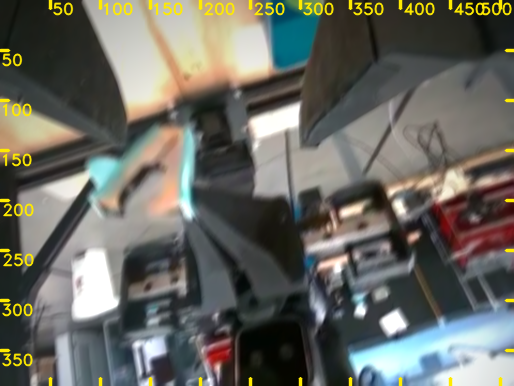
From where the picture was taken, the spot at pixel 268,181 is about 10 feet away.
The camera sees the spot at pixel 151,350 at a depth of 11 feet.
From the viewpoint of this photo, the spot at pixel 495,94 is 9 feet away.
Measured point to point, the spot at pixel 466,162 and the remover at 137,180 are 6 feet apart.
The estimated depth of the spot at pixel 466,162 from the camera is 6 feet.
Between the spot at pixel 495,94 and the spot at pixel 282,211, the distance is 11 feet.
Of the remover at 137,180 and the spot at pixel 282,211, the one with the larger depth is the spot at pixel 282,211.
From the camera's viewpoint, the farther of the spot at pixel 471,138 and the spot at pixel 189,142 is the spot at pixel 471,138.
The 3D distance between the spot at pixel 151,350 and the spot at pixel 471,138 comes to 12 feet.
